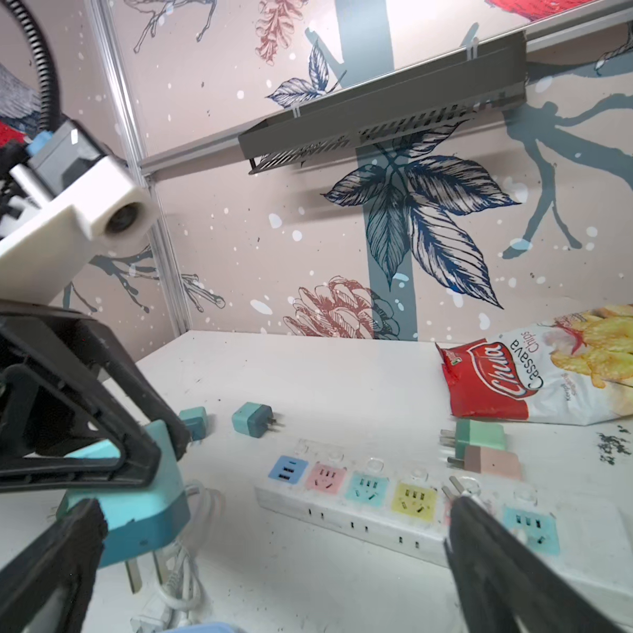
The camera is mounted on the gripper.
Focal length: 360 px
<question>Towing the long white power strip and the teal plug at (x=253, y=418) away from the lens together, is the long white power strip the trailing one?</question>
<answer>yes</answer>
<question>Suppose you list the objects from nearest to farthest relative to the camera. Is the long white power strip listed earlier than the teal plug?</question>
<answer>yes</answer>
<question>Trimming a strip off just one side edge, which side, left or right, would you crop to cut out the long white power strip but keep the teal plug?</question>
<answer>right</answer>
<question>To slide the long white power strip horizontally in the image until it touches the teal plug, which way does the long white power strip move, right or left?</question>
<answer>left</answer>
